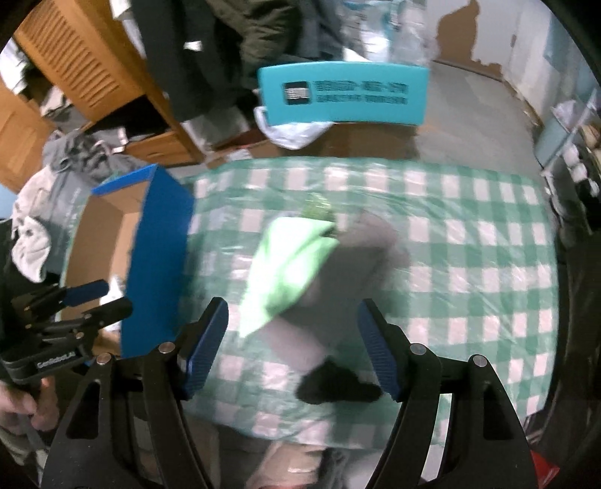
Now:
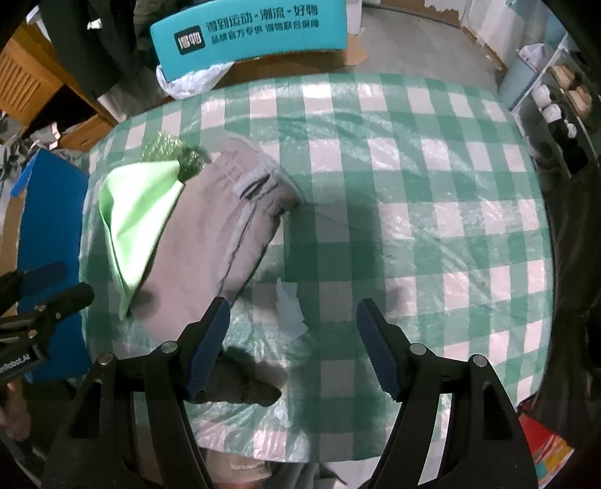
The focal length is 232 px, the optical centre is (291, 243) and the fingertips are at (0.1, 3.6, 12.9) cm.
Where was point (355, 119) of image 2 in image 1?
[439, 203]
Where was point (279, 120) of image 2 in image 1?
[388, 196]
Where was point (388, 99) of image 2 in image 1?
[461, 188]
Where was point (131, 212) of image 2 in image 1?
[291, 255]
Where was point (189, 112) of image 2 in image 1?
[312, 171]
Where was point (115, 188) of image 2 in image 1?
[274, 232]
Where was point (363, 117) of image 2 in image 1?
[445, 202]
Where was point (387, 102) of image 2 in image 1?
[461, 191]
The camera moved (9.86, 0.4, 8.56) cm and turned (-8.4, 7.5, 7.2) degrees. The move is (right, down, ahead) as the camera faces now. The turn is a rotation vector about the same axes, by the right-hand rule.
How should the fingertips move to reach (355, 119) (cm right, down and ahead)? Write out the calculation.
Same point in image 1: (439, 203)
Lens distortion: too large to triangulate
Estimated depth ≈ 21.0 cm
Right of the camera ≈ 6.7 cm
Down from the camera ≈ -12.8 cm
Offset = (right, down, depth) - fingertips = (6.7, -12.8, 21.0) - (0.1, 3.6, 12.9) = (6.6, -16.4, 8.1) cm
Would the fingertips close on that exact spot? no
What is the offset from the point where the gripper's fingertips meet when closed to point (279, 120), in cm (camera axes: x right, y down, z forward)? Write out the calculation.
Same point in image 1: (388, 196)
Lens distortion: too large to triangulate
Estimated depth ≈ 21.9 cm
Right of the camera ≈ -1.2 cm
Down from the camera ≈ -12.8 cm
Offset = (right, down, depth) - fingertips = (-1.2, -12.8, 21.9) - (0.1, 3.6, 12.9) = (-1.3, -16.4, 9.0) cm
Would the fingertips close on that exact spot? no
